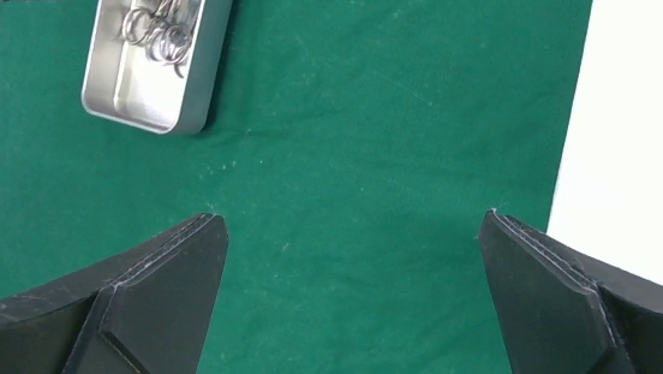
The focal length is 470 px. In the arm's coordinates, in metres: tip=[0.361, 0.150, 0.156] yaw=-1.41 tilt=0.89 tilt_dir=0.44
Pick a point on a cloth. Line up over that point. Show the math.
Cloth: pixel (407, 30)
Spot straight below the gripper: (425, 183)
Gap right in the image ≈ -0.012 m
Gap up in the image ≈ 0.095 m
Image right, in the arm's axes = (cos(yaw), sin(yaw)) = (cos(-1.41), sin(-1.41)) = (0.160, -0.987)
Image up, in the arm's axes = (-sin(yaw), cos(yaw)) = (0.987, 0.160)
Move = gap right * image right + gap up * image up = -0.012 * (0.160, -0.987) + 0.095 * (0.987, 0.160) = (0.092, 0.027) m
New position = tip + move = (0.361, 0.150) + (0.092, 0.027) = (0.453, 0.177) m
Length of the move = sqrt(0.092^2 + 0.027^2) = 0.096 m
Lined up to begin with (within 0.02 m)? 0.096 >= 0.02, so no
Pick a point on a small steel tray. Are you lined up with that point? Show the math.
Small steel tray: pixel (132, 90)
Spot straight below the gripper: (425, 183)
Gap right in the image ≈ -0.221 m
Gap up in the image ≈ 0.064 m
Image right, in the arm's axes = (cos(yaw), sin(yaw)) = (cos(-1.41), sin(-1.41)) = (0.160, -0.987)
Image up, in the arm's axes = (-sin(yaw), cos(yaw)) = (0.987, 0.160)
Move = gap right * image right + gap up * image up = -0.221 * (0.160, -0.987) + 0.064 * (0.987, 0.160) = (0.028, 0.228) m
New position = tip + move = (0.361, 0.150) + (0.028, 0.228) = (0.389, 0.378) m
Length of the move = sqrt(0.028^2 + 0.228^2) = 0.230 m
Lined up (within 0.02 m)? 0.230 >= 0.02, so no
